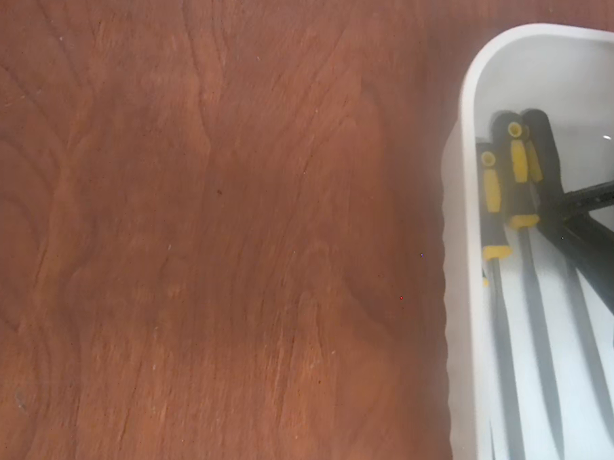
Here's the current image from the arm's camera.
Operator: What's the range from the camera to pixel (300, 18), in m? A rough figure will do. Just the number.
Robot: 0.28
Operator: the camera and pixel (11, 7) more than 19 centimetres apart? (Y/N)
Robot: Y
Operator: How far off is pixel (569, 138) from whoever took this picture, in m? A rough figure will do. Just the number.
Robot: 0.26
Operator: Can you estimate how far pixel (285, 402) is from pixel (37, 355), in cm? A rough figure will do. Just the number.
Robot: 11
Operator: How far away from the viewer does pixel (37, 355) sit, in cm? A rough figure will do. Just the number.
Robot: 23
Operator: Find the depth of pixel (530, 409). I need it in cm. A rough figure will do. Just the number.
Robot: 22
